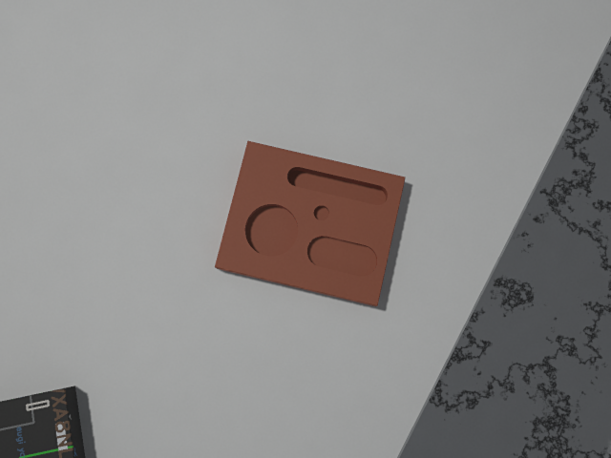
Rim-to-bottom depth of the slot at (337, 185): 1.0 centimeters
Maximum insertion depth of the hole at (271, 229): 0.7 centimeters
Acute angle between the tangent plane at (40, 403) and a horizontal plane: 0 deg
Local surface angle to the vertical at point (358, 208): 90 deg
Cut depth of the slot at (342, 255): 0.4 centimeters
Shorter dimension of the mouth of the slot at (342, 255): 2.2 centimeters
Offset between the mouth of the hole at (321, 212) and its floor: 0.4 centimeters
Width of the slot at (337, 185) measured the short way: 1.5 centimeters
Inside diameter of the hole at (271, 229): 3.8 centimeters
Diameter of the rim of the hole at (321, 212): 1.1 centimeters
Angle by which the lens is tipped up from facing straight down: 9 deg
